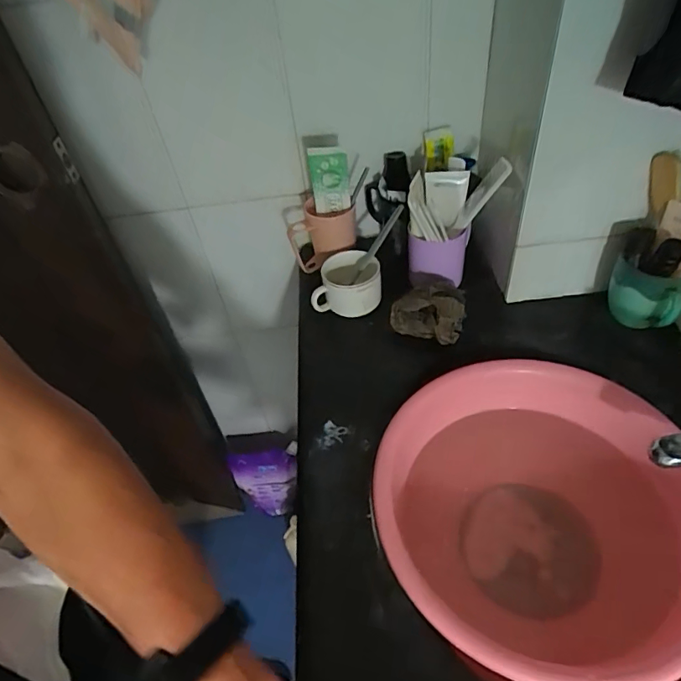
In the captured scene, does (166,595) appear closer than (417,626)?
Yes

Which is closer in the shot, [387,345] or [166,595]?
[166,595]

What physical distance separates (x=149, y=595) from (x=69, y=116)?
0.757m

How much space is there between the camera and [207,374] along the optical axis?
1120 mm

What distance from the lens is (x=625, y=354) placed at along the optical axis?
0.616 meters

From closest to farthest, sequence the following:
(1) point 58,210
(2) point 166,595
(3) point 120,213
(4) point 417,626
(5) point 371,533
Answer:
(2) point 166,595 < (4) point 417,626 < (5) point 371,533 < (1) point 58,210 < (3) point 120,213

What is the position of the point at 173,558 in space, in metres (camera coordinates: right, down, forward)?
(-0.107, 0.139, 0.305)

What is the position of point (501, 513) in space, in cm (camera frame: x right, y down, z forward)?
(19.8, 21.3, 58.9)

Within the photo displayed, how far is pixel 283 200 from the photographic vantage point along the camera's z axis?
0.820 metres

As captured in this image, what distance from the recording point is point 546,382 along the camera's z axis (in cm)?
61.3

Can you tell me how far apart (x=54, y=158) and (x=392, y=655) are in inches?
26.86

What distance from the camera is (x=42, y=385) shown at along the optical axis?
309mm

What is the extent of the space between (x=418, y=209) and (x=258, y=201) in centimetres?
32.4

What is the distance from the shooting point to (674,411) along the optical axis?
1.824 feet

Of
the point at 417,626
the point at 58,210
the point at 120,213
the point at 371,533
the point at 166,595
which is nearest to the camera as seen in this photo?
the point at 166,595

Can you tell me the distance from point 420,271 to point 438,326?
0.443 feet

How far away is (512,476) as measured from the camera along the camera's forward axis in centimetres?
60.9

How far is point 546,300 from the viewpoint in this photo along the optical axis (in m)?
0.709

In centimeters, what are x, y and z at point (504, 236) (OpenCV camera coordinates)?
(28.1, -17.8, 82.3)

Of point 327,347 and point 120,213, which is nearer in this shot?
point 327,347

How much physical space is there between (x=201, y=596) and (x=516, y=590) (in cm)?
37.7

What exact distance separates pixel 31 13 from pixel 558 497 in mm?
953

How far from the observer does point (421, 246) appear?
68.8 cm
